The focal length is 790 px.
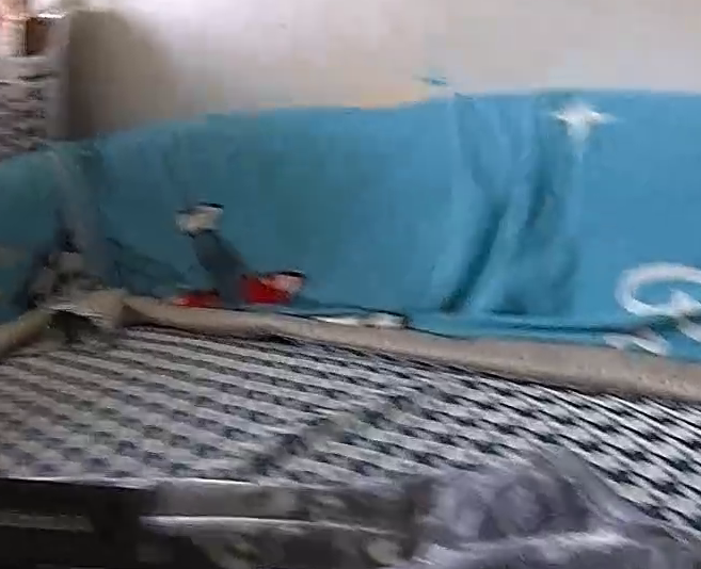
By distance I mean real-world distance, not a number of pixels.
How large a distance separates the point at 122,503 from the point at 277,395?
1.098ft

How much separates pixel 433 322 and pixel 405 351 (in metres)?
0.032

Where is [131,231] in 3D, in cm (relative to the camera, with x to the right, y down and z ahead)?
(-20.8, -5.4, 74.3)

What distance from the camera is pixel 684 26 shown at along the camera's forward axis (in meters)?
0.520

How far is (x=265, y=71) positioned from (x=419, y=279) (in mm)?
301

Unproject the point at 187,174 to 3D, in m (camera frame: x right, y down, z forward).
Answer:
(-0.145, -0.102, 0.702)

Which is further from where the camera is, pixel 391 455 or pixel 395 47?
pixel 395 47

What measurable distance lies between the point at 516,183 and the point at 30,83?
57.2 centimetres

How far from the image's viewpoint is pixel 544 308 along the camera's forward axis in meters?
0.510

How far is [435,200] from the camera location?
55.8cm

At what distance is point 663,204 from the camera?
0.465 metres

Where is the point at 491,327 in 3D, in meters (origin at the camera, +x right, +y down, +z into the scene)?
(0.092, 0.027, 0.515)

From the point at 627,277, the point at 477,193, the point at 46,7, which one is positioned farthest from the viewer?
the point at 46,7

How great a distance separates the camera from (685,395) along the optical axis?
418 millimetres

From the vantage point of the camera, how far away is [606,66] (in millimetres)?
563

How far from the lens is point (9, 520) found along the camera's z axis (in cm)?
15.4

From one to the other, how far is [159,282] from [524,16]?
1.304 feet

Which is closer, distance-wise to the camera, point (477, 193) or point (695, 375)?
point (695, 375)

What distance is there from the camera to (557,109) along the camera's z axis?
1.683 ft

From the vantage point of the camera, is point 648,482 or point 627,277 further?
point 627,277

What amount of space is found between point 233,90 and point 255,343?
0.303 metres

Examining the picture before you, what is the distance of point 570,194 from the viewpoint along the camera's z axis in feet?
1.640

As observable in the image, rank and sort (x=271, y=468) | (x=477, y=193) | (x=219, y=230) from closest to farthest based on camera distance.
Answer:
(x=271, y=468) → (x=477, y=193) → (x=219, y=230)
